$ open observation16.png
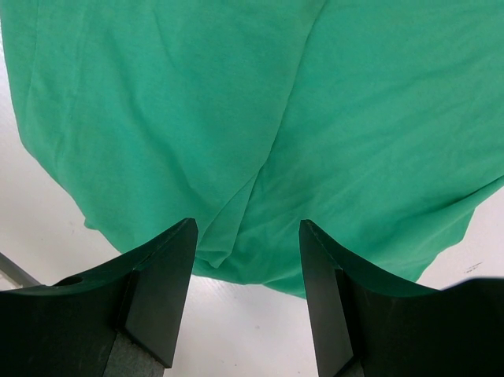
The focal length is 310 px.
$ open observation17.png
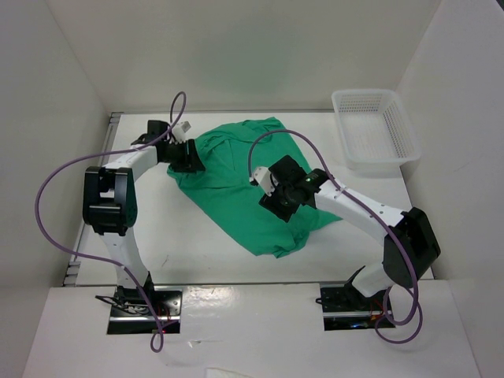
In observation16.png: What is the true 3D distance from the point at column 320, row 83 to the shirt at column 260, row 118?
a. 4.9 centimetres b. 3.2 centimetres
a. 4.9 centimetres
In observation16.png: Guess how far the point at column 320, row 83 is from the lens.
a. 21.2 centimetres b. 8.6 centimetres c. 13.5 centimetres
a. 21.2 centimetres
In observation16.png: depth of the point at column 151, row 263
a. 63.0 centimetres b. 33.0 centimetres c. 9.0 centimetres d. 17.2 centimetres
c. 9.0 centimetres
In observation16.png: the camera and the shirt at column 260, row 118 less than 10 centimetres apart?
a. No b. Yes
a. No
